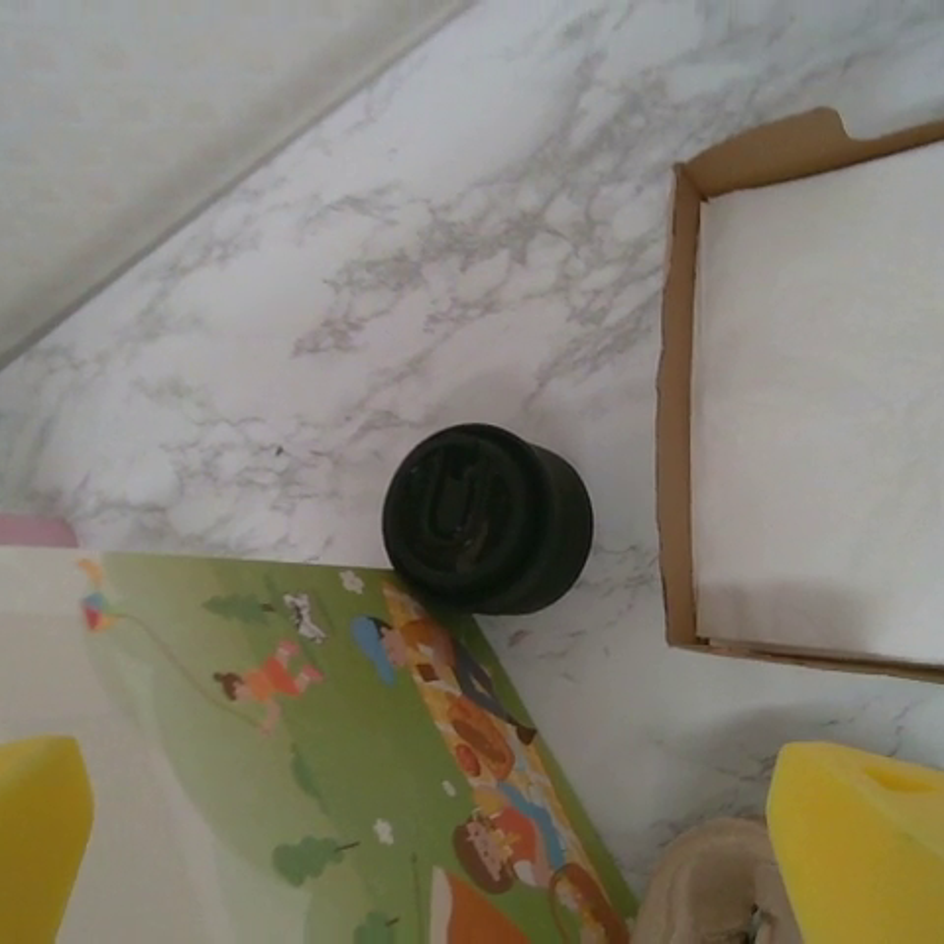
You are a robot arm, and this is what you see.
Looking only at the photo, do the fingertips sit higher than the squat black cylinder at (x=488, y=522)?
no

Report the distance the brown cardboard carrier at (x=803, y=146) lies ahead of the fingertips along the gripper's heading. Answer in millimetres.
271 millimetres

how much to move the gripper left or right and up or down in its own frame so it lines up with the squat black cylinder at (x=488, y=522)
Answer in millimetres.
right 26 millimetres; down 90 millimetres

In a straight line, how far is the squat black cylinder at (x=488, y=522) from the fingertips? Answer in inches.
10.1 inches

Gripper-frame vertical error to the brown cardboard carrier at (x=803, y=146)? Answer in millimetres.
up 64 millimetres

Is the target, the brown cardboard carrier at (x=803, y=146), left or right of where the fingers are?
right

